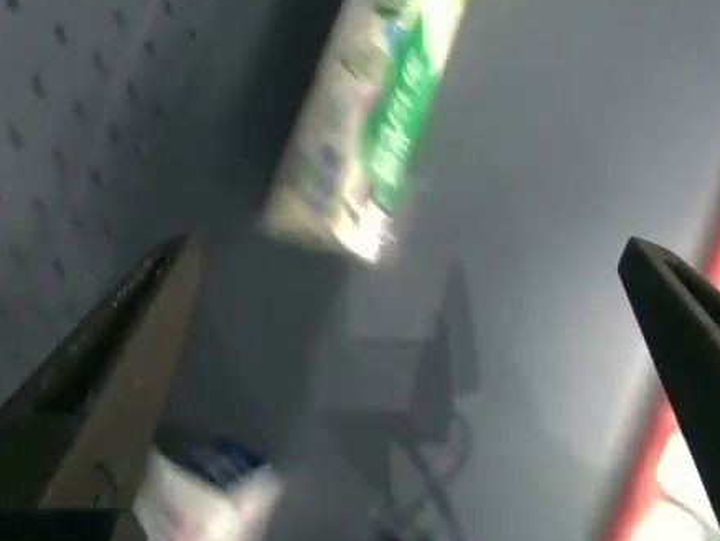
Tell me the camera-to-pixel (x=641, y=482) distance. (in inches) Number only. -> 9.4
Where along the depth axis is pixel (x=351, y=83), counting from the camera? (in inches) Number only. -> 9.7
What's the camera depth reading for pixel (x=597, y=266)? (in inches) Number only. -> 10.1
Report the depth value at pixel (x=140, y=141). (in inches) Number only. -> 12.2
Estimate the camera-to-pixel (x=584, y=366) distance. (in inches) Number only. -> 9.8
